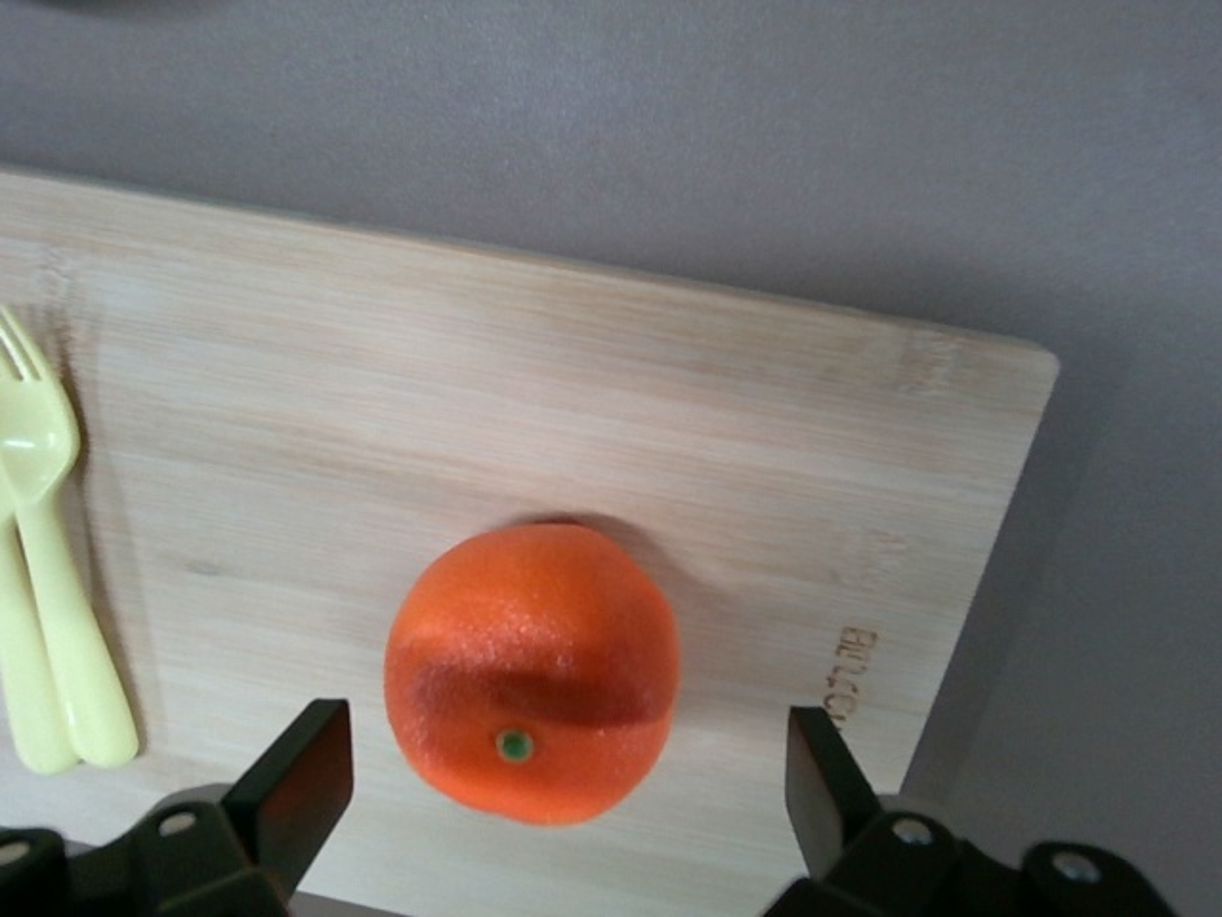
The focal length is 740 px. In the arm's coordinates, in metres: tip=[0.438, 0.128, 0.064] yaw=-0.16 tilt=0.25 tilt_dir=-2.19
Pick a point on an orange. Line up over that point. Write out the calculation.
Orange: pixel (531, 673)
Where the gripper would land: (572, 740)
Gap right in the image ≈ -0.008 m
Gap up in the image ≈ 0.017 m
Image right, in the arm's axes = (cos(yaw), sin(yaw)) = (cos(-0.16), sin(-0.16)) = (0.987, -0.159)
Image up, in the arm's axes = (-sin(yaw), cos(yaw)) = (0.159, 0.987)
Move = gap right × image right + gap up × image up = -0.008 × (0.987, -0.159) + 0.017 × (0.159, 0.987) = (-0.005, 0.018) m
New position = tip + move = (0.438, 0.128) + (-0.005, 0.018) = (0.433, 0.146) m
Distance to move = √((-0.005)² + 0.018²) = 0.019 m
Lined up before the move (within 0.02 m)? 0.019 < 0.02, so yes
